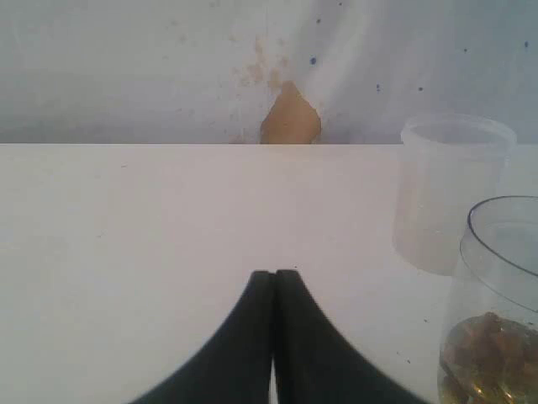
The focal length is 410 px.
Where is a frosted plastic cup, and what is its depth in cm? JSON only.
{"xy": [455, 153], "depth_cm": 35.6}
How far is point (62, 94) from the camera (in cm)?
68.7
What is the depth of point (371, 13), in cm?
60.3
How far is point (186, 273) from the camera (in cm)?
41.8
